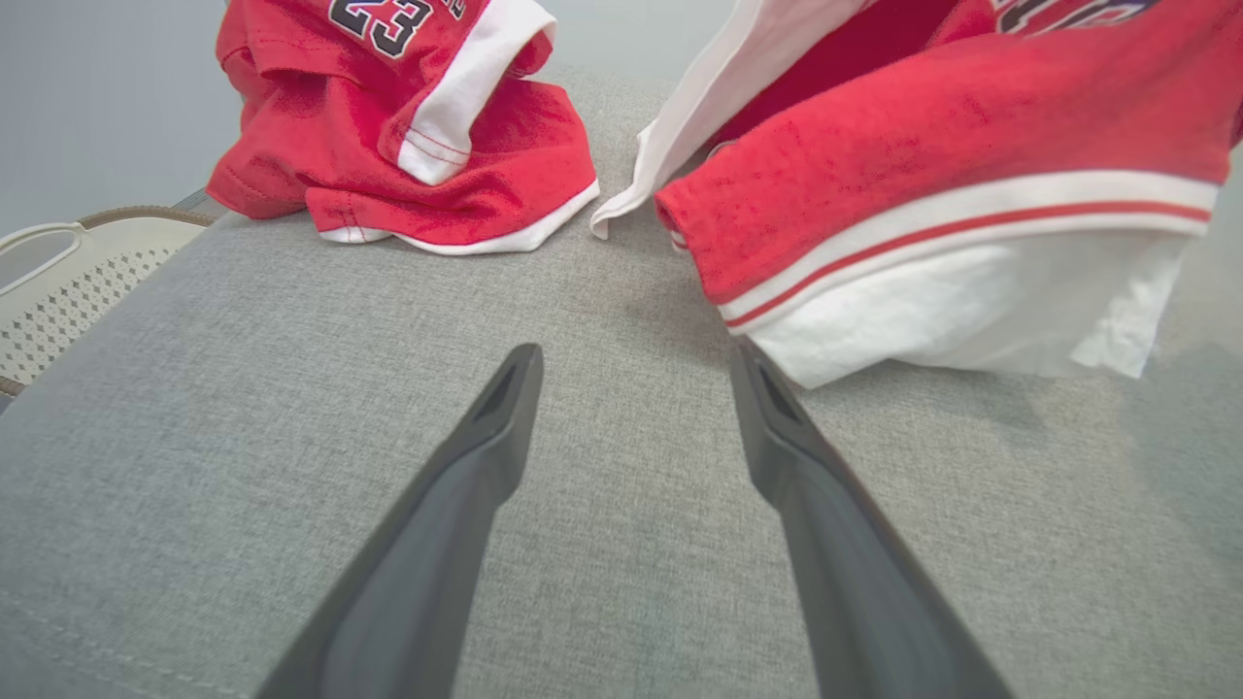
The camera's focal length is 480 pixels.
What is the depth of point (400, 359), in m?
0.171
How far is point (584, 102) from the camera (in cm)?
34.4
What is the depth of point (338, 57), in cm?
20.5
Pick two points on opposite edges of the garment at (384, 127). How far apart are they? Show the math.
Actual size ≈ 15.5 cm
Endpoints: (242, 127), (583, 127)
Size in the image = 583 − 242 = 341 px
